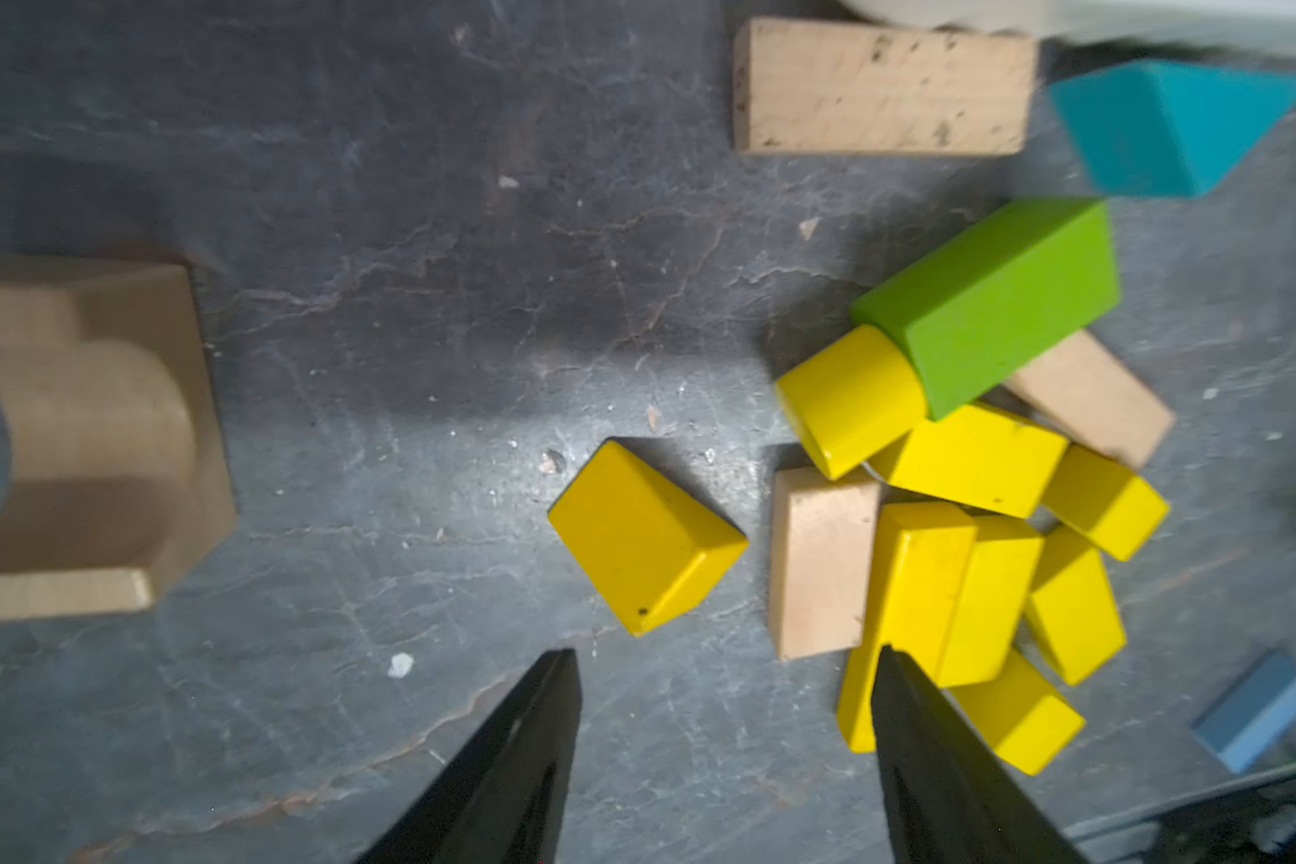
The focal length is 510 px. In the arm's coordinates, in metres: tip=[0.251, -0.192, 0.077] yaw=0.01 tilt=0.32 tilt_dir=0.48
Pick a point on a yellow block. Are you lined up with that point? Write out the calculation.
Yellow block: at (853, 398)
Spot straight below the gripper: (679, 562)
Gap right in the picture ≈ 0.046 m
Gap up in the picture ≈ 0.036 m
Picture right, in the arm's axes = (cos(yaw), sin(yaw)) = (cos(0.01), sin(0.01)) = (1.000, 0.010)
Picture up, in the arm's axes = (-sin(yaw), cos(yaw)) = (-0.010, 1.000)
Move = gap right × picture right + gap up × picture up = 0.046 × (1.000, 0.010) + 0.036 × (-0.010, 1.000) = (0.046, 0.036) m
Target = tip + move = (0.251, -0.192) + (0.046, 0.036) = (0.297, -0.156) m
Distance to move = √(0.046² + 0.036²) = 0.058 m
Lined up (within 0.02 m)? 0.058 ≥ 0.02, so no
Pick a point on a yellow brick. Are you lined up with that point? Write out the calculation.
Yellow brick: at (1103, 499)
Spot straight below the gripper: (679, 562)
Gap right in the picture ≈ 0.147 m
Gap up in the picture ≈ -0.009 m (as if seen from straight overhead; perspective puts the point's pixel above the landing spot)
Picture right, in the arm's axes = (cos(yaw), sin(yaw)) = (cos(0.01), sin(0.01)) = (1.000, 0.010)
Picture up, in the arm's axes = (-sin(yaw), cos(yaw)) = (-0.010, 1.000)
Move = gap right × picture right + gap up × picture up = 0.147 × (1.000, 0.010) + (-0.009) × (-0.010, 1.000) = (0.147, -0.008) m
Target = tip + move = (0.251, -0.192) + (0.147, -0.008) = (0.398, -0.200) m
Distance to move = √(0.147² + (-0.008)²) = 0.147 m
Lined up (within 0.02 m)? 0.147 ≥ 0.02, so no
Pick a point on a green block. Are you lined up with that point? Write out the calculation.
Green block: at (1016, 283)
Spot straight below the gripper: (679, 562)
Gap right in the picture ≈ 0.086 m
Gap up in the picture ≈ 0.061 m
Picture right, in the arm's axes = (cos(yaw), sin(yaw)) = (cos(0.01), sin(0.01)) = (1.000, 0.010)
Picture up, in the arm's axes = (-sin(yaw), cos(yaw)) = (-0.010, 1.000)
Move = gap right × picture right + gap up × picture up = 0.086 × (1.000, 0.010) + 0.061 × (-0.010, 1.000) = (0.085, 0.062) m
Target = tip + move = (0.251, -0.192) + (0.085, 0.062) = (0.336, -0.130) m
Distance to move = √(0.085² + 0.062²) = 0.105 m
Lined up (within 0.02 m)? 0.105 ≥ 0.02, so no
